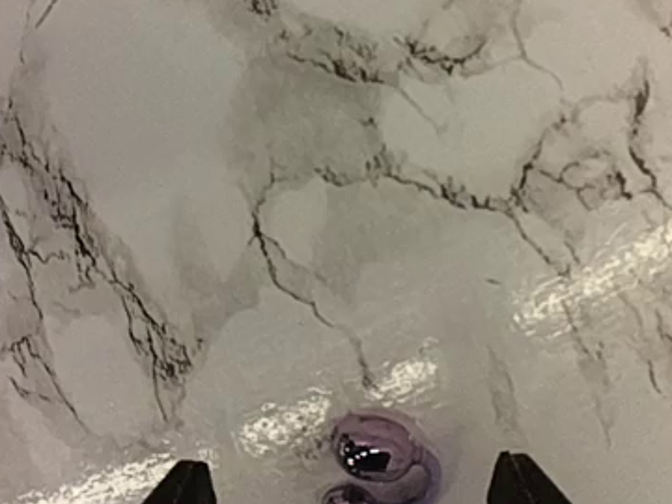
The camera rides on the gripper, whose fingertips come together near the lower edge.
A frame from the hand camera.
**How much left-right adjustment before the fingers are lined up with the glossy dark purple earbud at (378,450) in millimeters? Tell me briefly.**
Something like 5 mm to the right.

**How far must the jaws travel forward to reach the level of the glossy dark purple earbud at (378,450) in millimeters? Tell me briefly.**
Approximately 27 mm.

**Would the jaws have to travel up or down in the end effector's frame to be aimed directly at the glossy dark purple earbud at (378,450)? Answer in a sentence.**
The gripper should go down.

